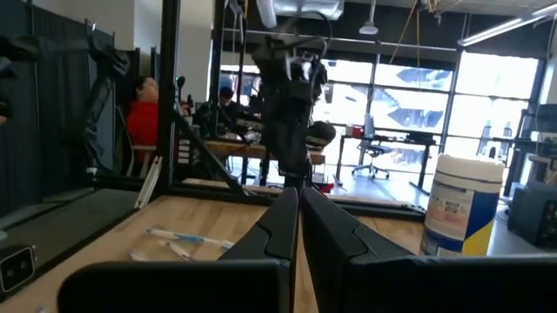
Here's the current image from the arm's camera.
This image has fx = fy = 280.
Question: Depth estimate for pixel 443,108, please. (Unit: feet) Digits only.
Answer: 14.1

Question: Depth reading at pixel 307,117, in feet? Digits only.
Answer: 1.5

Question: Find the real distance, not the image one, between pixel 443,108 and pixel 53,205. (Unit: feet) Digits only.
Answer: 16.3

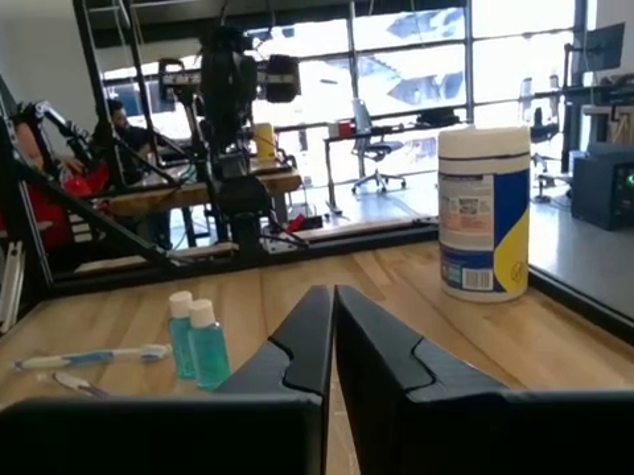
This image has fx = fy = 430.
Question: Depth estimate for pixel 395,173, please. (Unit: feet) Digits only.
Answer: 15.0

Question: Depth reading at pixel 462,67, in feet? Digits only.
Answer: 14.6

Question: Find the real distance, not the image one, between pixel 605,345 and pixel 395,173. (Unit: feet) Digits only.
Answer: 13.9

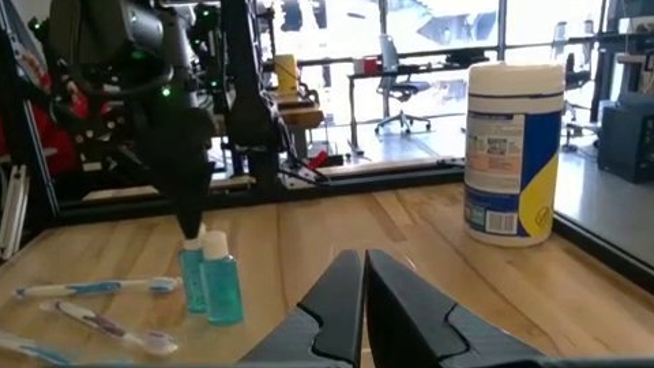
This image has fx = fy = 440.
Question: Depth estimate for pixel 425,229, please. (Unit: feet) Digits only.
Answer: 1.9

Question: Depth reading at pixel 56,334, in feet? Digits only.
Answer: 1.4

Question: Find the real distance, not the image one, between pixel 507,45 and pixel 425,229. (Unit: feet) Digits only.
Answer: 14.0

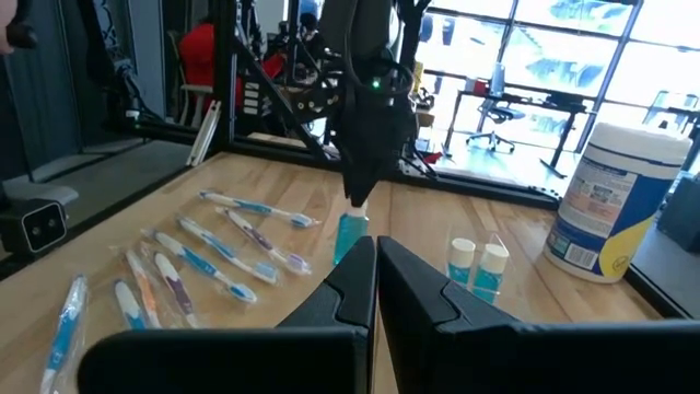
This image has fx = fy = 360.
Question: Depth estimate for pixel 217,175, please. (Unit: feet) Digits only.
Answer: 2.1

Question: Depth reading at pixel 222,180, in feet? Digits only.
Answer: 2.0

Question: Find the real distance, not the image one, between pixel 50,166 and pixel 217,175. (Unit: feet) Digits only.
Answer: 7.8

